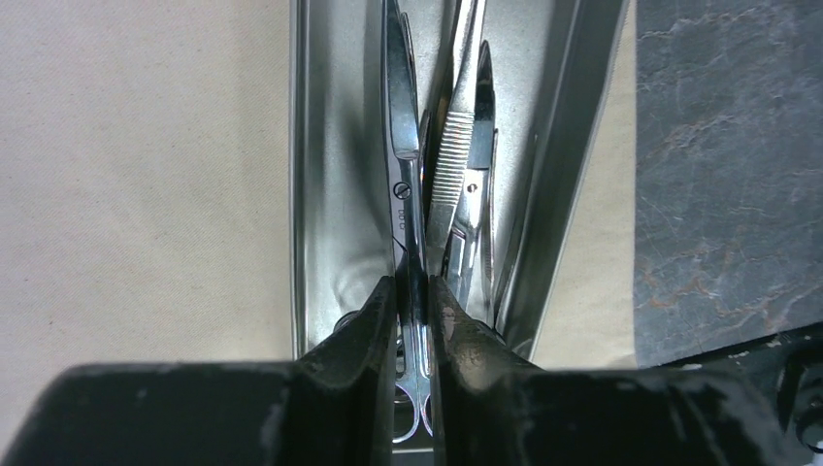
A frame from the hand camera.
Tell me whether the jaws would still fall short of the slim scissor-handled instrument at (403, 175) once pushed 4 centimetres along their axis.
No.

